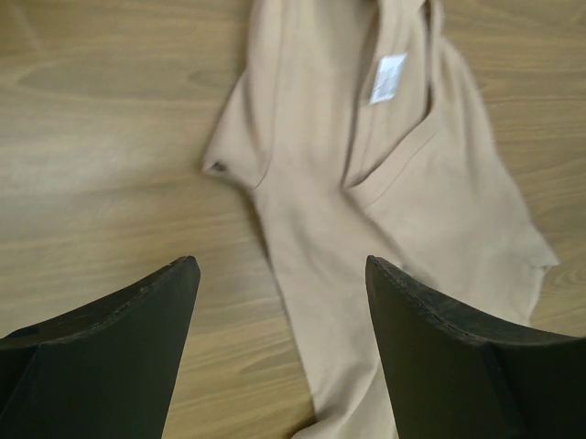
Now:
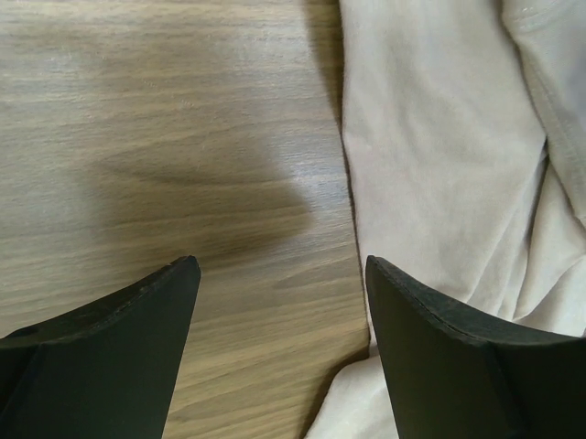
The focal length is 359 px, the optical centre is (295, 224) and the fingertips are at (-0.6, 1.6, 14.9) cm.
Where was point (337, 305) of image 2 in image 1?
[286, 384]
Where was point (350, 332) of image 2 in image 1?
[299, 404]
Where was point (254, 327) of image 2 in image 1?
[228, 402]
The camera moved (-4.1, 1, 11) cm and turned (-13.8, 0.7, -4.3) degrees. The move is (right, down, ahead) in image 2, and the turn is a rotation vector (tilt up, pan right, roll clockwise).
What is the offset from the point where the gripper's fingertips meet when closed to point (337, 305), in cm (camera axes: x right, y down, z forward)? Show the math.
In image 1: (286, 384)
Lens distortion: small
Corrected for the turn = (286, 384) rotated by (13.8, -0.7, 4.3) degrees = (274, 288)
Parallax in x = 274 - 337 = -63 px
Pixels from centre = 274 - 295 = -21 px
Depth = (focal length * move right - pixels from centre * move ahead) / parallax = (359 * (-4.1) - (-21) * 11) / (-63) = (-1471.9 - (-231)) / (-63) = -1240.9 / (-63) = 19.7 cm
Right of the camera = (x - centre x) * depth / focal length = (337 - 295) * 19.7 / 359 = 2.3 cm
Down from the camera = (y - centre y) * depth / focal length = (305 - 224) * 19.7 / 359 = 4.4 cm
Offset = (right, down, depth) - fingertips = (2.3, 4.4, 19.7) - (-0.6, 1.6, 14.9) = (2.9, 2.8, 4.8) cm
Between the fingers? no
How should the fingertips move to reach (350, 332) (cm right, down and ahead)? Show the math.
In image 1: (299, 404)
Lens distortion: small
Corrected for the turn = (299, 404) rotated by (13.8, -0.7, 4.3) degrees = (285, 305)
Parallax in x = 285 - 350 = -65 px
Pixels from centre = 285 - 295 = -10 px
Depth = (focal length * move right - pixels from centre * move ahead) / parallax = (359 * (-4.1) - (-10) * 11) / (-65) = (-1471.9 - (-110)) / (-65) = -1361.9 / (-65) = 21.0 cm
Right of the camera = (x - centre x) * depth / focal length = (350 - 295) * 21.0 / 359 = 3.2 cm
Down from the camera = (y - centre y) * depth / focal length = (332 - 224) * 21.0 / 359 = 6.3 cm
Offset = (right, down, depth) - fingertips = (3.2, 6.3, 21.0) - (-0.6, 1.6, 14.9) = (3.8, 4.7, 6.1) cm
Between the fingers? no
